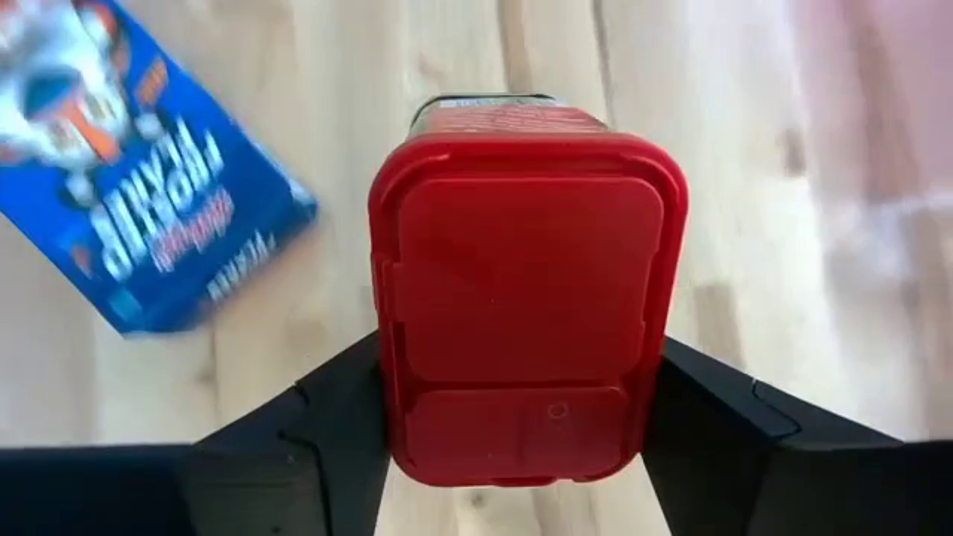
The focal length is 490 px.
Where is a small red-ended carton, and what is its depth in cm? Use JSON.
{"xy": [530, 201], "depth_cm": 6.6}
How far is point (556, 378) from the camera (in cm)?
7.8
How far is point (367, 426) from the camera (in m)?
0.078
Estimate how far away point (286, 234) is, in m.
0.179
